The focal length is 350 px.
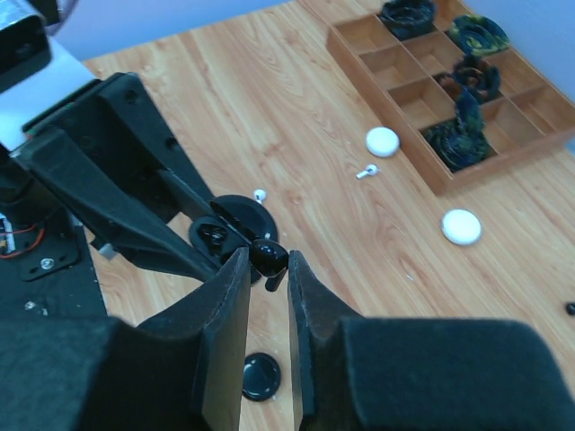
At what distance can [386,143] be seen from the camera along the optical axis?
1.700 feet

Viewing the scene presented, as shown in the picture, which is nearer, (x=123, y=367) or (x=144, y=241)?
(x=123, y=367)

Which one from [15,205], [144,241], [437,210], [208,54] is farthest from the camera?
[208,54]

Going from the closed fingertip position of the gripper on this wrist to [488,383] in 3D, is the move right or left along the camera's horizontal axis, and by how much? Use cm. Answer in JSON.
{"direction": "right", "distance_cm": 2.4}

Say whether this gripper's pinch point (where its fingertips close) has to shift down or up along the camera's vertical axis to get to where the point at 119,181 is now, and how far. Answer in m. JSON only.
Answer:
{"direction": "up", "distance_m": 0.038}

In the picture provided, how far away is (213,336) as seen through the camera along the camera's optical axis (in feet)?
0.21

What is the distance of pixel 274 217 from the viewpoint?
1.569ft

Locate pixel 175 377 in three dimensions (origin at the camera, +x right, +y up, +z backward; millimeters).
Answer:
(-16, -24, -51)

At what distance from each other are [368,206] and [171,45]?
463 millimetres

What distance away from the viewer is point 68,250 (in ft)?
1.44

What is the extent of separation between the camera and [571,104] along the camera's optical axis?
0.53 meters

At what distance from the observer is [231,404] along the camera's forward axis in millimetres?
84

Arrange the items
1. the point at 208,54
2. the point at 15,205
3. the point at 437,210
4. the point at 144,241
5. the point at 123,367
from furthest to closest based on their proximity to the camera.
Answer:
1. the point at 208,54
2. the point at 437,210
3. the point at 15,205
4. the point at 144,241
5. the point at 123,367

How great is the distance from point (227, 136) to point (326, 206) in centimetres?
19.1

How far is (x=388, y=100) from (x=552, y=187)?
277 mm

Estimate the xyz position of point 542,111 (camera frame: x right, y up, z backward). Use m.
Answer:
(0.422, 0.166, -0.566)

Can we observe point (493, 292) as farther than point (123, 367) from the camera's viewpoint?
Yes

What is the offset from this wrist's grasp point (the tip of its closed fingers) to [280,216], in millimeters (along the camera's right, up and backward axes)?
(1, 15, -330)

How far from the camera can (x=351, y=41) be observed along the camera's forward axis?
0.62m

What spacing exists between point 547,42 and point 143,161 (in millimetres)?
645

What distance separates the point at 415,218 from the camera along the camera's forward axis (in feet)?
1.58

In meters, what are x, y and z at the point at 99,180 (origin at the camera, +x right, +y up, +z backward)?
(-0.096, 0.017, -0.180)

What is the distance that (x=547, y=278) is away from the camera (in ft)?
1.47

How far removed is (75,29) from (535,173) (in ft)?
2.58

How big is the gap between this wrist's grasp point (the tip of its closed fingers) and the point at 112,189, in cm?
9.6

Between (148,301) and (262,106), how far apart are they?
344 mm
